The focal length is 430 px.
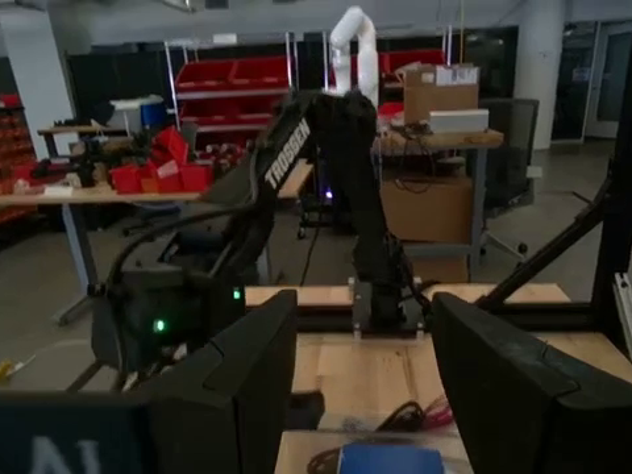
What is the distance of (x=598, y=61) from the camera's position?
5193 millimetres

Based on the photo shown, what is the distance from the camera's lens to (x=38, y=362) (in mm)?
2337

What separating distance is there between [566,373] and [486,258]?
3287mm

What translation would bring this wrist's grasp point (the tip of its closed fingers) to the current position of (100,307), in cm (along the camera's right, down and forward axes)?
(-18.2, 3.5, 22.7)

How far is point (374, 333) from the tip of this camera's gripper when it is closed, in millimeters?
659

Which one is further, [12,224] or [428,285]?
[12,224]

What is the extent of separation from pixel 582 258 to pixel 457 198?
1.42 meters

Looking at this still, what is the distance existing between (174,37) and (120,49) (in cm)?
61.8

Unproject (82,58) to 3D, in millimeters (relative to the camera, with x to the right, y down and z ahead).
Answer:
(-2586, -1977, 4810)

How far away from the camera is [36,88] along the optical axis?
15.752ft

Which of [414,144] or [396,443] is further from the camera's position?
[414,144]

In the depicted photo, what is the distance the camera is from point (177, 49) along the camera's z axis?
469.5 centimetres

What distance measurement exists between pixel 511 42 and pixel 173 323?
19.115ft

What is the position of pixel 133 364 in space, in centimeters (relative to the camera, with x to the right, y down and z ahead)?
(-13.4, 9.3, 31.6)

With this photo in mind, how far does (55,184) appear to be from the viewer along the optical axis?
2616 mm

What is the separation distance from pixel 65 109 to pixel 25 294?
257.7cm

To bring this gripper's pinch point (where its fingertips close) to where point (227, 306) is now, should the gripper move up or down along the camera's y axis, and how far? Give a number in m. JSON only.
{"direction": "down", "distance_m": 0.040}

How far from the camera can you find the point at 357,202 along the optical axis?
62.8 centimetres

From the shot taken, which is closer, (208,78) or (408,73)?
(408,73)

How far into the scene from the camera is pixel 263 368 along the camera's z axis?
7.1cm

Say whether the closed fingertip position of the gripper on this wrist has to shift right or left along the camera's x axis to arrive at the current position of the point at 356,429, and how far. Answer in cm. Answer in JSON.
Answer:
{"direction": "right", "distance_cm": 3.7}

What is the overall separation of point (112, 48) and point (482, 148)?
4.63m

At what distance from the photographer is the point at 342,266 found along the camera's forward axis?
319.1 cm

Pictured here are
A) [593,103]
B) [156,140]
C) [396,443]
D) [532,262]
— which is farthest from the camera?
[593,103]

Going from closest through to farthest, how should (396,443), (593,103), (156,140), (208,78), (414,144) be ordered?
(396,443) < (414,144) < (156,140) < (208,78) < (593,103)

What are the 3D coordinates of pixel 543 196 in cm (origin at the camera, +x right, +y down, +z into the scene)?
(249.9, -44.2, 457.0)

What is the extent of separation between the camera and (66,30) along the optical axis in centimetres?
498.5
